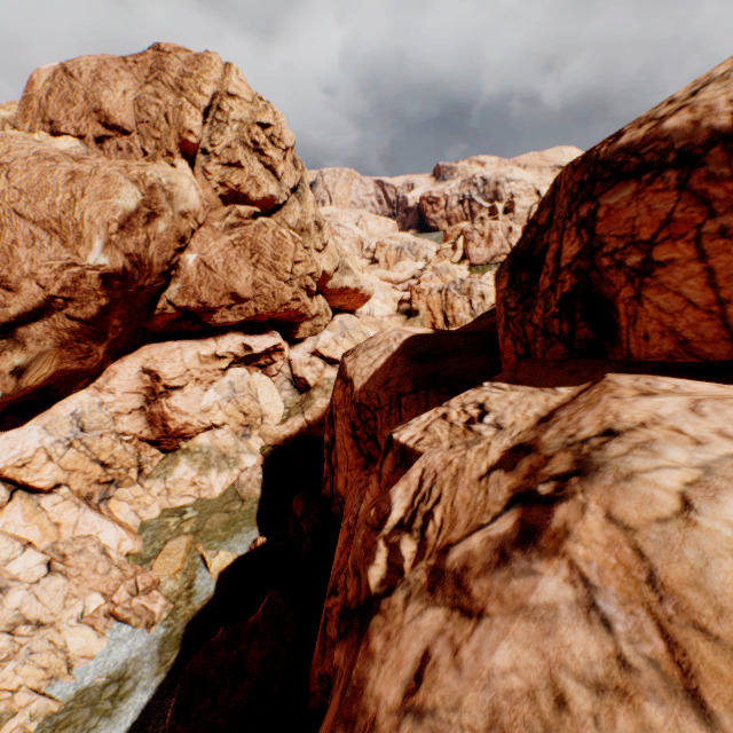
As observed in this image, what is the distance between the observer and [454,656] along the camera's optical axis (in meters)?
3.98

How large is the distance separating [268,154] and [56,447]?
94.7 feet

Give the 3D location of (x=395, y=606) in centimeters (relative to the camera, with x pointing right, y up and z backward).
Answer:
(41, -333, -509)

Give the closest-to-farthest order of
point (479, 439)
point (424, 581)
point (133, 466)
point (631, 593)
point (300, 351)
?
point (631, 593) < point (424, 581) < point (479, 439) < point (133, 466) < point (300, 351)

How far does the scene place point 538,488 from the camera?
5262 mm

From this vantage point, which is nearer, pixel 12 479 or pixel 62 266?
pixel 62 266

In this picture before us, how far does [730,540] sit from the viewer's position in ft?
11.7

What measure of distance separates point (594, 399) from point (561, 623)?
4.25 m

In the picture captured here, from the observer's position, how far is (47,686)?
56.9 ft

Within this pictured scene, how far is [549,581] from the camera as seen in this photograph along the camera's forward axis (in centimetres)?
402

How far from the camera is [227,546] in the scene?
24562 mm

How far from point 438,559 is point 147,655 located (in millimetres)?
21037

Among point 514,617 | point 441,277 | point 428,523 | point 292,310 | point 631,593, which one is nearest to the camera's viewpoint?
point 631,593

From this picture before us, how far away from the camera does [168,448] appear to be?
31.1 metres

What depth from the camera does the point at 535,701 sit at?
3.33m

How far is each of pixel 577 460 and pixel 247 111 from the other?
3923cm

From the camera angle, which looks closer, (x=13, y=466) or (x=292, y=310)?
(x=13, y=466)

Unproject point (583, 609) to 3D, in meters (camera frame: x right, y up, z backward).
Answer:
(2.18, -2.45, -3.69)

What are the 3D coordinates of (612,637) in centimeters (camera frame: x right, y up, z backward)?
(230, -253, -342)

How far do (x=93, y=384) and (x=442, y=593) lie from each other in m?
31.5

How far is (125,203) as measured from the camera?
23.4 meters

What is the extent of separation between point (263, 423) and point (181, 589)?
17.0 metres

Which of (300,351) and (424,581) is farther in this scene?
(300,351)
